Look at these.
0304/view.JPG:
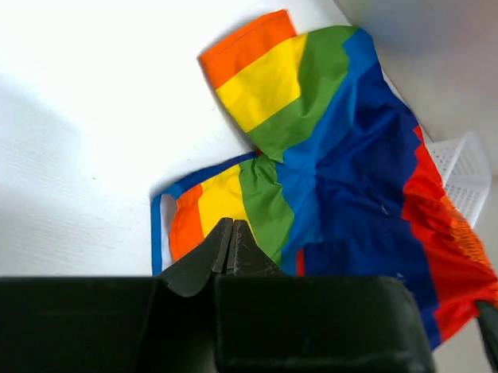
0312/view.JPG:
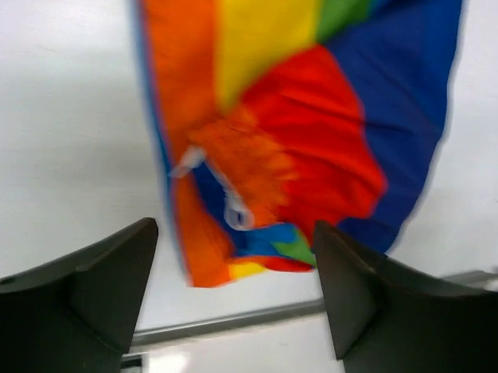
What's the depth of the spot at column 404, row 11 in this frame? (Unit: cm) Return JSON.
{"result_cm": 24.1}
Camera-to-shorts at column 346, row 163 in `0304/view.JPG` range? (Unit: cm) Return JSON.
{"result_cm": 49.4}
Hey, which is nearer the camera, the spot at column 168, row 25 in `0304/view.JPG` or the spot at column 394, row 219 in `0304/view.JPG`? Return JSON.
{"result": "spot at column 168, row 25 in `0304/view.JPG`"}
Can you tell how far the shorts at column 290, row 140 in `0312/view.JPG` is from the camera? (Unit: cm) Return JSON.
{"result_cm": 25.1}
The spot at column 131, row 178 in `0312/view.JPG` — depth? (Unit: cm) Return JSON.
{"result_cm": 26.6}
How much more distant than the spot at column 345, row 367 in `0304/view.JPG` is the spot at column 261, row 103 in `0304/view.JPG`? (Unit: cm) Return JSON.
{"result_cm": 39.9}
